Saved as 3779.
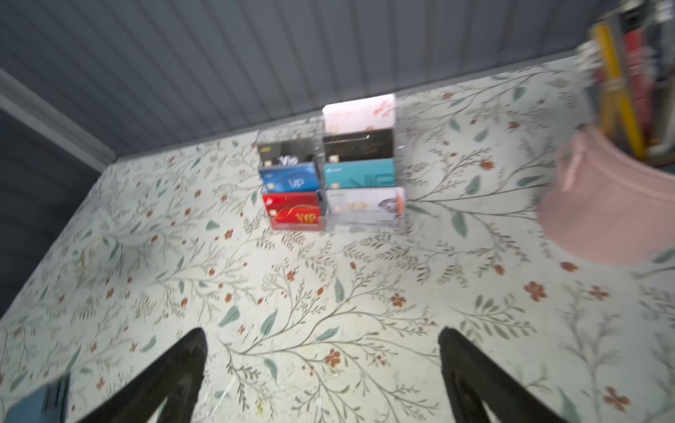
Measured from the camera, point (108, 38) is 0.44 meters away.
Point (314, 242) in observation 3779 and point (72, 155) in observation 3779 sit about 0.76 meters from each other.
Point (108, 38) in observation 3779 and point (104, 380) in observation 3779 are 0.54 meters apart.
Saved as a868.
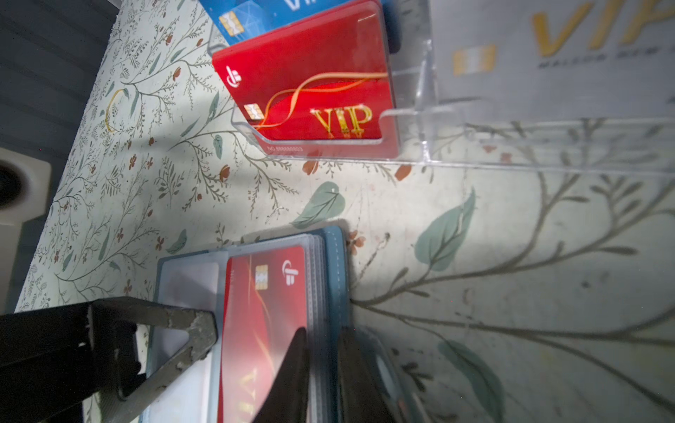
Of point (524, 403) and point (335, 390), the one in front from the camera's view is point (524, 403).
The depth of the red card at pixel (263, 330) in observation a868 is 0.11 meters.
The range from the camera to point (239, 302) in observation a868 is 0.12 meters.
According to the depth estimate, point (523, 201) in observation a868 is 0.08 meters from the camera.
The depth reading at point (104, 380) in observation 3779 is 0.33 meters.
